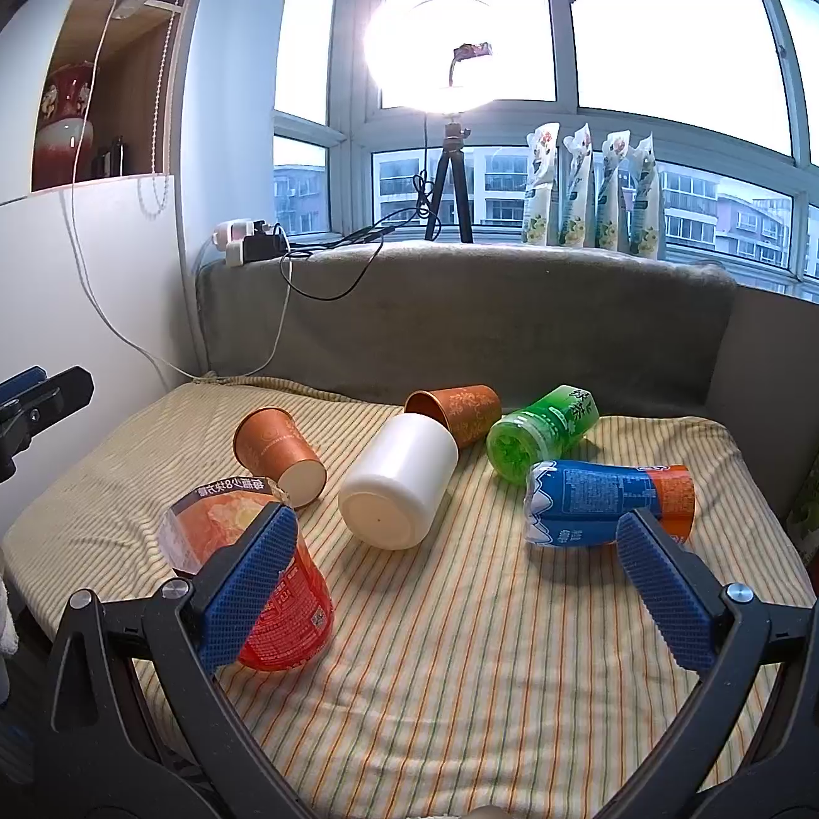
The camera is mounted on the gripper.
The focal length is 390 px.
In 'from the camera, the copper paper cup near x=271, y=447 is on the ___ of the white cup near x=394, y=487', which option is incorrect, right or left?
Right
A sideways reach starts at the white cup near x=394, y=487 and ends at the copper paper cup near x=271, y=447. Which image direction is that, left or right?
Left
